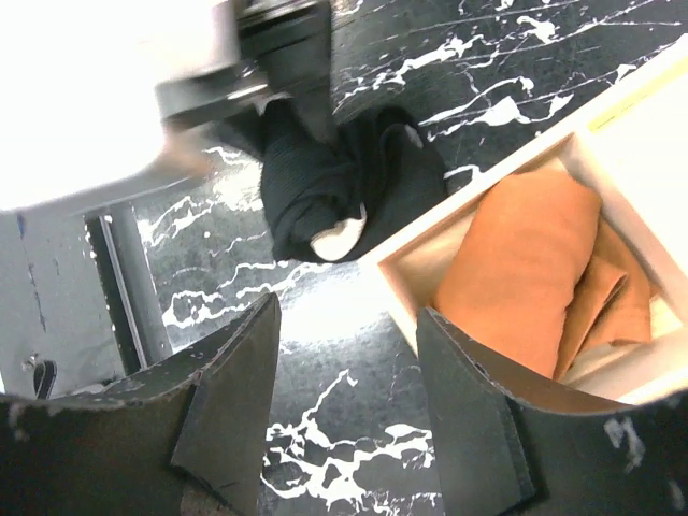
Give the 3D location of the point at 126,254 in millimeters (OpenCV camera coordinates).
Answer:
(-164, -6, 309)

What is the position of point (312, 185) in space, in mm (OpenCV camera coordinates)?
(-18, -38, 209)

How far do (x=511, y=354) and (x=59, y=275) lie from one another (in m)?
0.325

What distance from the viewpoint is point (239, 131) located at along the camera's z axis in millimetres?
201

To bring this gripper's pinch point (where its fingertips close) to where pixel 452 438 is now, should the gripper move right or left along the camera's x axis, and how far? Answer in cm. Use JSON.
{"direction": "right", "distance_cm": 2.7}

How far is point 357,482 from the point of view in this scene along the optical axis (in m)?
0.258

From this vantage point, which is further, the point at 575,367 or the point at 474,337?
the point at 575,367

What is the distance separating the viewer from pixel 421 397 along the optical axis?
9.71 inches

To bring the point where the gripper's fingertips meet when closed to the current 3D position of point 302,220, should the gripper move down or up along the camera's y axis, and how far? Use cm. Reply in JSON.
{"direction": "up", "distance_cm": 4.0}

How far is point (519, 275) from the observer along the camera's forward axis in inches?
7.18

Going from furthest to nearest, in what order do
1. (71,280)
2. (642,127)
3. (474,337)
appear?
(71,280)
(642,127)
(474,337)

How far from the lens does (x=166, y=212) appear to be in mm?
296

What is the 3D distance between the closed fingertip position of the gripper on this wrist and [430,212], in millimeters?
75

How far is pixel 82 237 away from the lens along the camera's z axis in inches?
12.41

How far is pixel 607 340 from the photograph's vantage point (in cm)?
18.7

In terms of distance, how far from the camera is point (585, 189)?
0.618 feet

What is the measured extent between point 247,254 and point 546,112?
197 millimetres

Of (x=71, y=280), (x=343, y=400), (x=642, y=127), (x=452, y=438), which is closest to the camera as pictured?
(x=452, y=438)

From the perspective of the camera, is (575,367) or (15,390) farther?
(15,390)

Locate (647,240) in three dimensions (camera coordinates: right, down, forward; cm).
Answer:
(13.0, -1.0, 18.1)

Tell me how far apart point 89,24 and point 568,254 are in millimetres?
183

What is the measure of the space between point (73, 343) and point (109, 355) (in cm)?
3.3

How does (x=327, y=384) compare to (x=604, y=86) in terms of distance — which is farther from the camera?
(x=327, y=384)

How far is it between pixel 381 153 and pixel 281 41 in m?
0.116

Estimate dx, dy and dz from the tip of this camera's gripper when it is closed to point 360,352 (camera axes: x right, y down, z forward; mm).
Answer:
(9, 35, 108)

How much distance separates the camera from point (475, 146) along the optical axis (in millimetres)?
237

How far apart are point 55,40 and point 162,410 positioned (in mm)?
67
